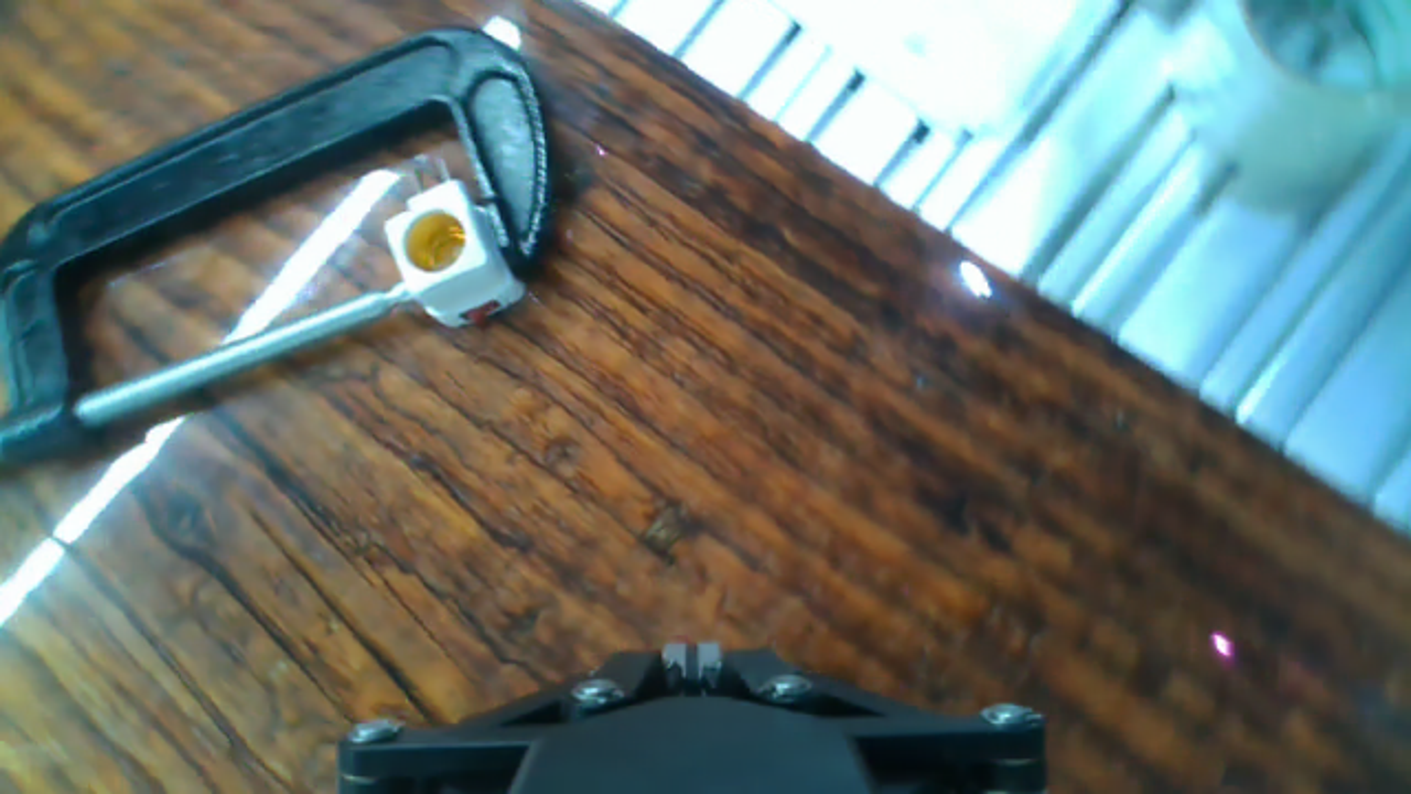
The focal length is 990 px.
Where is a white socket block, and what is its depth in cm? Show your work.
Location: (453, 290)
Endpoints: (416, 197), (478, 310)
Size in pixels = √((478 - 416)² + (310 - 197)²) = 129 px
Actual size ≈ 5.6 cm
Distance from the camera = focal length · actual size / size in pixels = 990 · 5.6 / 129 = 43.0 cm
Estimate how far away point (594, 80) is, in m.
0.49
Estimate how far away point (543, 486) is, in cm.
45.8
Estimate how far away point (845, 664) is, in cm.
42.4
